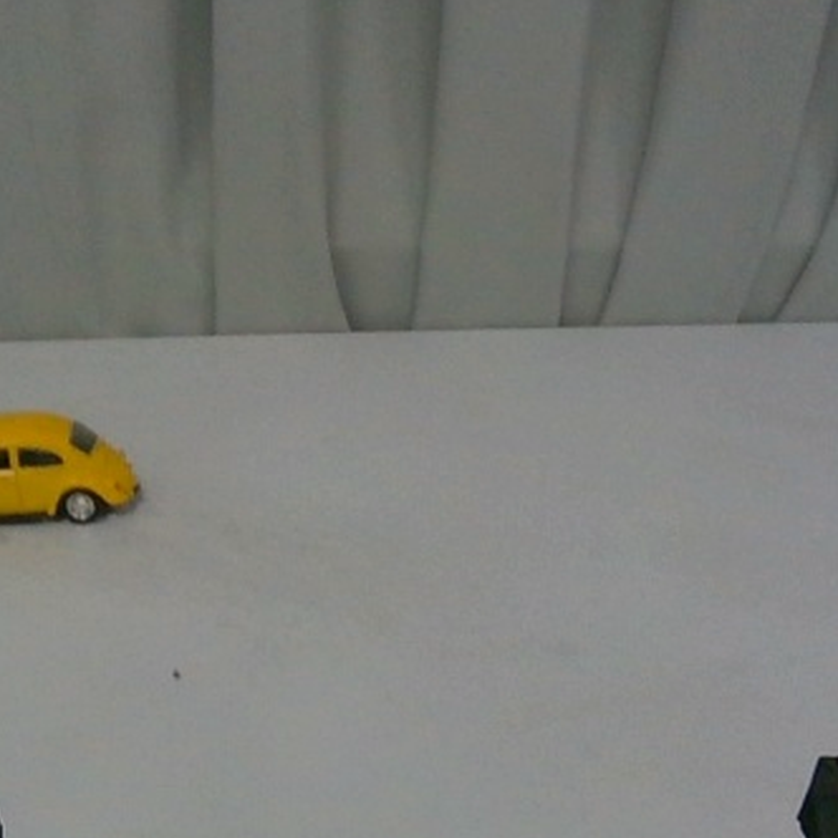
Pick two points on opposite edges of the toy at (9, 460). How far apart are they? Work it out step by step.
True size ≈ 5.2 cm
Edges: (7, 416), (12, 517)
Size in the image = √((12 − 7)² + (517 − 416)²) = 101 px
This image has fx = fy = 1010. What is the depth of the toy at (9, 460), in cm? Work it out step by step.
Depth = focal length × true size / size in the image = 1010 × 5.2 / 101 = 52.0 cm
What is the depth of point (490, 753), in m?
0.38
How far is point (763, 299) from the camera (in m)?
0.69
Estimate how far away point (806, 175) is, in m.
0.65
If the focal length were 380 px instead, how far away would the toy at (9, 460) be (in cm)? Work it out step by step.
Depth = focal length × true size / size in the image = 380 × 5.2 / 101 = 19.6 cm
